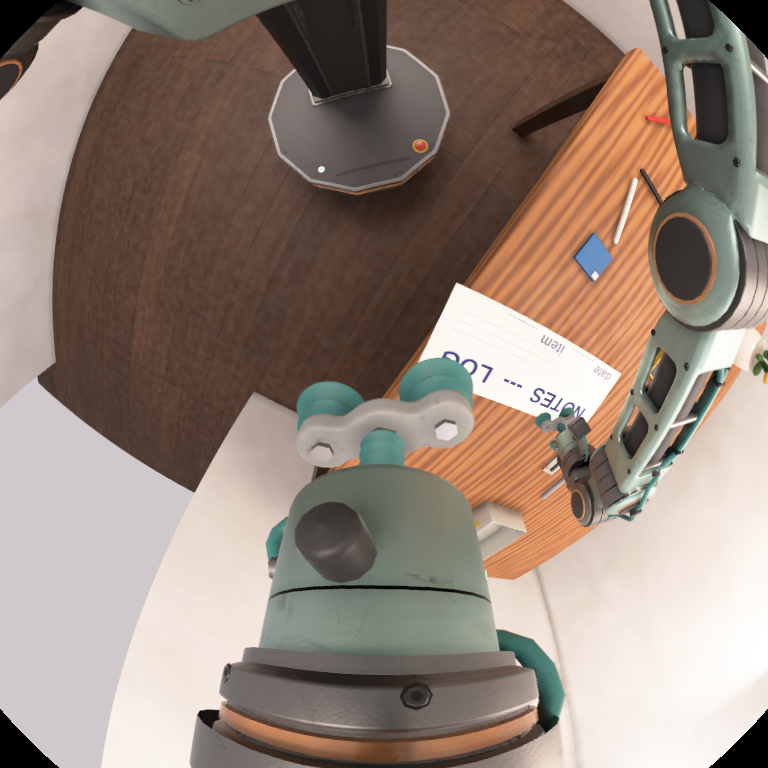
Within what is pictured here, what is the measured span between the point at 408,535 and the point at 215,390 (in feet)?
5.51

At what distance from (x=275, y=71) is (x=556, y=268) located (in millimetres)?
1299

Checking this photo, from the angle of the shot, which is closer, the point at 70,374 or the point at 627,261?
the point at 627,261

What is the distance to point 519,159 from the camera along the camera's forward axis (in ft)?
2.92

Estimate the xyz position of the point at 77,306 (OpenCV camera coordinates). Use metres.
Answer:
(-1.920, -0.486, 1.155)

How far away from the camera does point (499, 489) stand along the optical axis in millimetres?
739

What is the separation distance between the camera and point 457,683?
0.03 metres

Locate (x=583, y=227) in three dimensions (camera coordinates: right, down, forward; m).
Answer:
(0.350, -0.275, 0.402)

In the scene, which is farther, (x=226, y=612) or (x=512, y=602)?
(x=512, y=602)

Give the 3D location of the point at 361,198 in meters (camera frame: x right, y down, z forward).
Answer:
(-0.086, -0.709, 1.008)

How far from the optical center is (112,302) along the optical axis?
1171 millimetres

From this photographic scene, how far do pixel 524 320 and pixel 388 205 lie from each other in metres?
0.81

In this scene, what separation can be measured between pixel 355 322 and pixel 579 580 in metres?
1.82

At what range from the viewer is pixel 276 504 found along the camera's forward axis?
1.06 m

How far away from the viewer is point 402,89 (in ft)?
1.98

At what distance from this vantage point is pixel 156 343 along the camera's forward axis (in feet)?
4.30

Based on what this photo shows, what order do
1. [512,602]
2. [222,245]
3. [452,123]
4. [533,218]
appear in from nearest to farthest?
1. [533,218]
2. [452,123]
3. [222,245]
4. [512,602]

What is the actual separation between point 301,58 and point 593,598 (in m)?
2.35

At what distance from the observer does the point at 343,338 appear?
1.31m

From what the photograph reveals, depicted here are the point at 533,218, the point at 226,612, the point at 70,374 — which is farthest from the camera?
the point at 70,374

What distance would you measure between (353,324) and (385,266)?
286 mm

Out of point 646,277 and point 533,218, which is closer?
point 533,218

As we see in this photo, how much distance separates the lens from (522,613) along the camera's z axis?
1.16 meters
